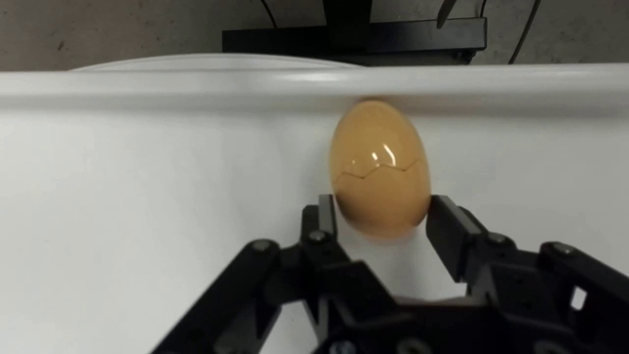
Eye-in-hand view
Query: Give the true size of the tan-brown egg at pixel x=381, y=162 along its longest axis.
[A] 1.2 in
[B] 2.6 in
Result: B
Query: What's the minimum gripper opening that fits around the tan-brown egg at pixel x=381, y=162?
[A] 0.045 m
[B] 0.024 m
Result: A
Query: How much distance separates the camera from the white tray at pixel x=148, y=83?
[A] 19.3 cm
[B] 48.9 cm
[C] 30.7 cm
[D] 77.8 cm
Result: A
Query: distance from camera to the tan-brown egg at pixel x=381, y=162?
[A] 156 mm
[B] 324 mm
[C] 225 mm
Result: A
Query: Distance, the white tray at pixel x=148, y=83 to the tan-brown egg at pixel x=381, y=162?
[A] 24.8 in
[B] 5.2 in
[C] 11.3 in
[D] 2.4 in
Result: B
